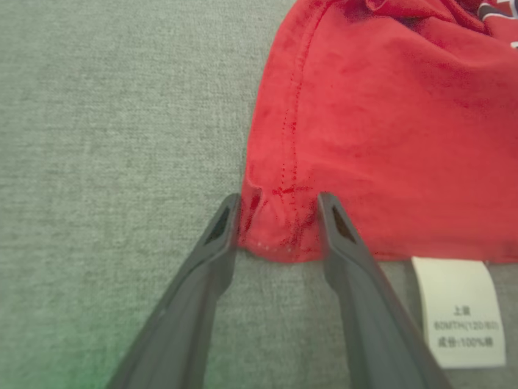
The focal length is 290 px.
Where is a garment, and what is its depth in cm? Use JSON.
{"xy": [460, 109], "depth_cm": 14.6}
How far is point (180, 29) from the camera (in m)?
0.147
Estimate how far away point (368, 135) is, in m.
0.132
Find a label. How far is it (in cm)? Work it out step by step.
Pixel: (463, 334)
Edge pixels: (452, 260), (469, 368)
Apparent size = √((469 − 452)² + (368 − 260)²) = 109 px
Physical size ≈ 3.6 cm
Distance = focal length × physical size ÷ apparent size = 290 × 3.6 ÷ 109 = 9.6 cm
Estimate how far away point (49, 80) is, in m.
0.113
